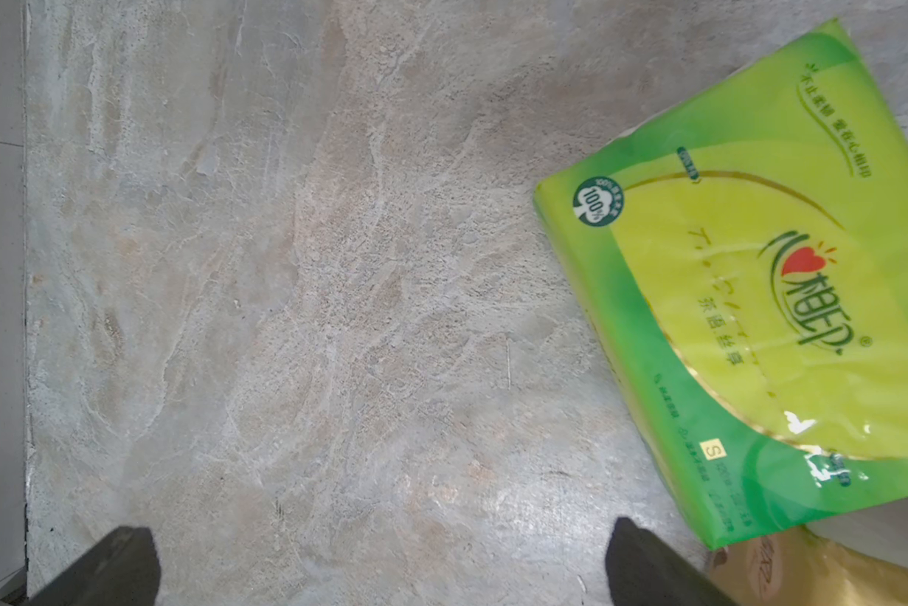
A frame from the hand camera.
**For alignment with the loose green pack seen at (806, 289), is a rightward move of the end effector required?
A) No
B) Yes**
B

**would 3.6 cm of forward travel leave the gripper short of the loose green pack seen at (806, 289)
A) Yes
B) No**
A

